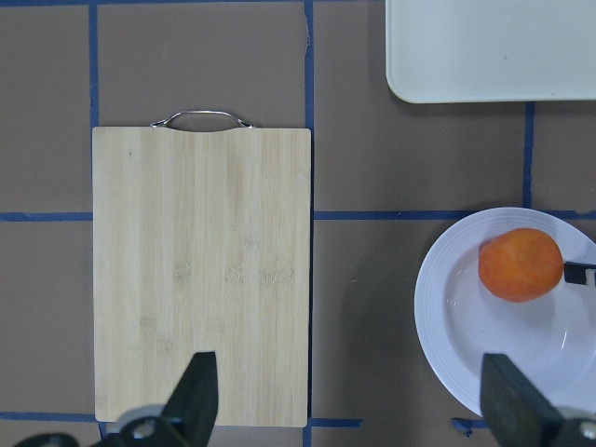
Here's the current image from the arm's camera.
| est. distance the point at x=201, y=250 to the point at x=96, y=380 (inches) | 8 |
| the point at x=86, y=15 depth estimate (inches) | 19 |
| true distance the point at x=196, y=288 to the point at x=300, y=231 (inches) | 5 |
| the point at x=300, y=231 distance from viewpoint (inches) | 19 |
